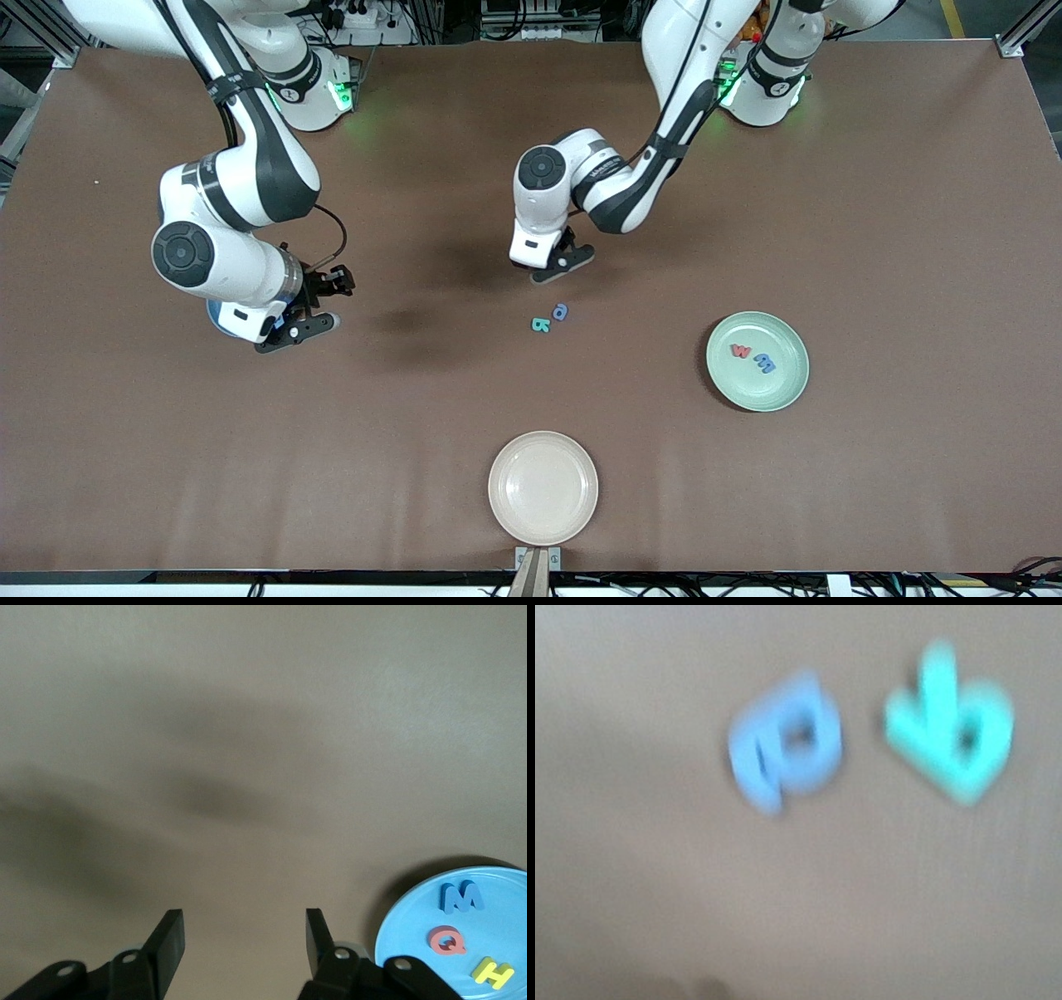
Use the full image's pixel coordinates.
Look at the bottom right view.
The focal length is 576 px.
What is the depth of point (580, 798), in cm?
17.5
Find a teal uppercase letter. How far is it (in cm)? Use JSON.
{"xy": [951, 734], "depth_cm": 16.5}
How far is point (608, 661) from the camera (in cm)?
16.9
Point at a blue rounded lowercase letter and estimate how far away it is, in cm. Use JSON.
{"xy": [787, 759], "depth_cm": 16.8}
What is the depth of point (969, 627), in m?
0.167
